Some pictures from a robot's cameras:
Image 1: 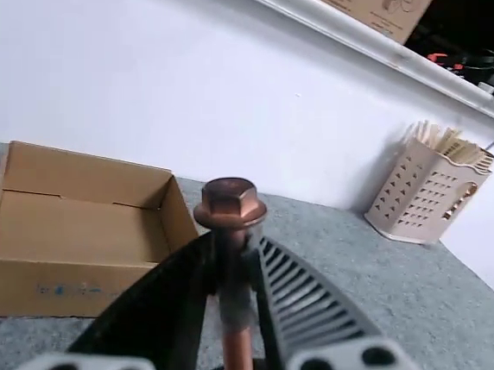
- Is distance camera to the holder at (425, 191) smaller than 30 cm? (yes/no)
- No
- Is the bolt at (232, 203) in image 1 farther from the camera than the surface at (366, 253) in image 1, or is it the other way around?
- The surface at (366, 253) in image 1
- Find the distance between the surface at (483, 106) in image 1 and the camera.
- Approx. 64.7 cm
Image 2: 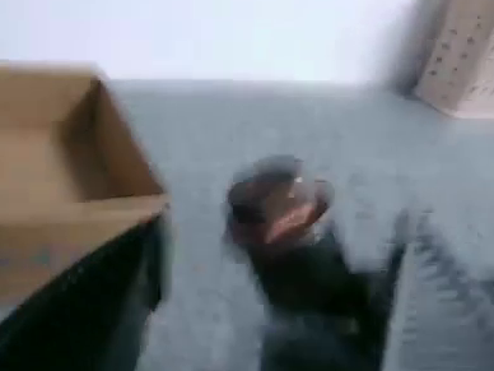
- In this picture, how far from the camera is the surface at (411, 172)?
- Approx. 54.3 cm
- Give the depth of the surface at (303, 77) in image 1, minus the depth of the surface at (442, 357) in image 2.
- 43.0 cm
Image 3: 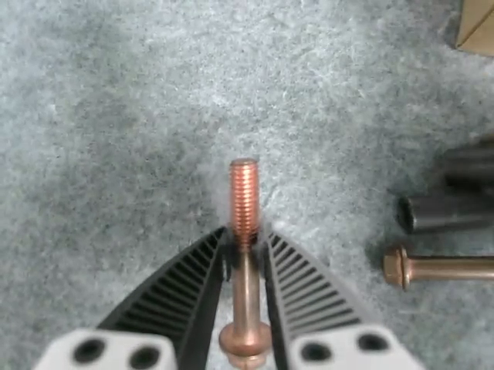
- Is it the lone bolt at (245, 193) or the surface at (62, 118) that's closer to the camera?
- The lone bolt at (245, 193)
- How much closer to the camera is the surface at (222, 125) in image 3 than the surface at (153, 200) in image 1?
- 23.7 cm
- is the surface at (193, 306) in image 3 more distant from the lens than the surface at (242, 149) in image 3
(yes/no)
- No
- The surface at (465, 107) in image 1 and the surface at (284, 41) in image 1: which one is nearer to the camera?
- The surface at (284, 41) in image 1
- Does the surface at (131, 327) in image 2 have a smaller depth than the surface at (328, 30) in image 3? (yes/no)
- Yes
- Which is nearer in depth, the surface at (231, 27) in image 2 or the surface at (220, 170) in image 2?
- The surface at (220, 170) in image 2
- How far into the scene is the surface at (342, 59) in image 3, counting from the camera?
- Approx. 17.9 cm
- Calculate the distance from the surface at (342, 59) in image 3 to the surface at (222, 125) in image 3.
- Approx. 7.0 cm
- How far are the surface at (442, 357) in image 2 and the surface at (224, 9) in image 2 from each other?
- Approx. 48.8 cm
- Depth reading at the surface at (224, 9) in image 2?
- Approx. 53.1 cm
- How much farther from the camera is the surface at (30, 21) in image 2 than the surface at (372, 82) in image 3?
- 28.8 cm
